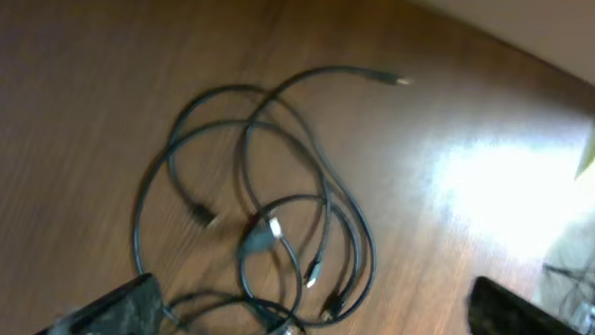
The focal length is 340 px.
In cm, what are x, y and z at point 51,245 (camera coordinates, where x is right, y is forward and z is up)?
(-24.4, 34.6, -7.8)

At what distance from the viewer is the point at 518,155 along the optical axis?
395mm

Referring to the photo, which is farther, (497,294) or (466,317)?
(466,317)

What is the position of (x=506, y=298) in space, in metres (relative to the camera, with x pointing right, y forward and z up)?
(0.048, 0.076, -0.030)

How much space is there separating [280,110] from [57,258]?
0.879ft

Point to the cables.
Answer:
(260, 218)

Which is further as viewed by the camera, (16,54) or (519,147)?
(519,147)

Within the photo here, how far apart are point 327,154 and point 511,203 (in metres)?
0.229

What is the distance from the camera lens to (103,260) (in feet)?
1.150

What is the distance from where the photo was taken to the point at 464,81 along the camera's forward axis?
1.275 feet

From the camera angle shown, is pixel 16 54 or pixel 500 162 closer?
pixel 16 54

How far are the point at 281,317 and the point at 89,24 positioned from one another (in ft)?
1.177

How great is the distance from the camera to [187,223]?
35.8cm

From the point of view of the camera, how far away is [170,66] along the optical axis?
0.358 metres

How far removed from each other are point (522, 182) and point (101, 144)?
468 millimetres

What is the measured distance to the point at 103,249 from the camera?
35.1cm

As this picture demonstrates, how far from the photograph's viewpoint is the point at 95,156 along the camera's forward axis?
351 mm

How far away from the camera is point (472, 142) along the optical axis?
1.278ft
